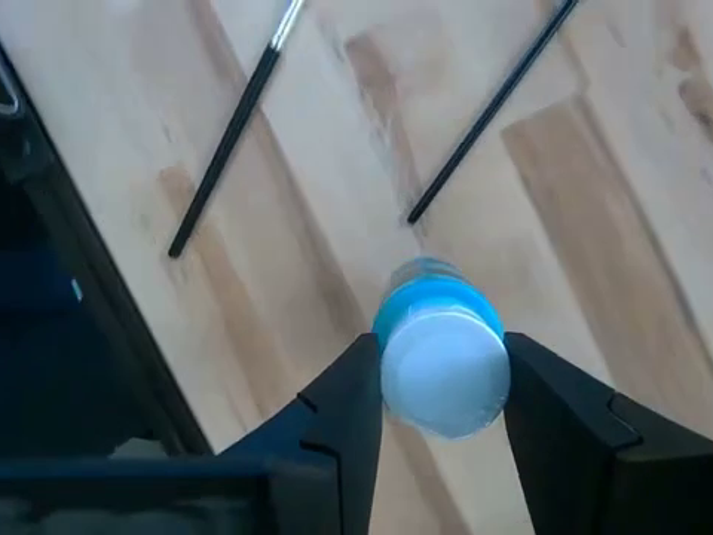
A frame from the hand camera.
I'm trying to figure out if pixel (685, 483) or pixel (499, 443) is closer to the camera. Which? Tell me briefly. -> Of pixel (685, 483) and pixel (499, 443), the shallower in depth is pixel (685, 483).
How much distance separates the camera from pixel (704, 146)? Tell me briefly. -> In camera coordinates, pixel (704, 146) has a depth of 190 mm.
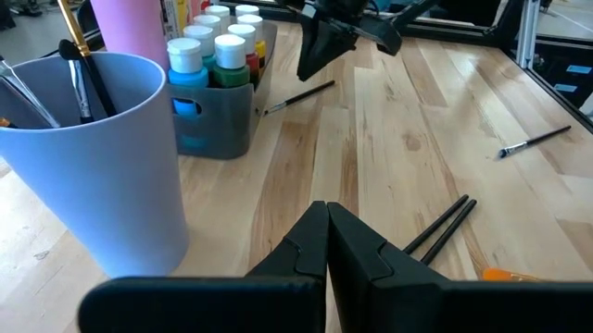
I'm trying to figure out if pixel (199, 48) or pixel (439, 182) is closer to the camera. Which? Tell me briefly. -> Of pixel (199, 48) and pixel (439, 182), the shallower in depth is pixel (199, 48).
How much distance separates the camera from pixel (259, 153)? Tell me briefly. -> In camera coordinates, pixel (259, 153) has a depth of 313 mm.
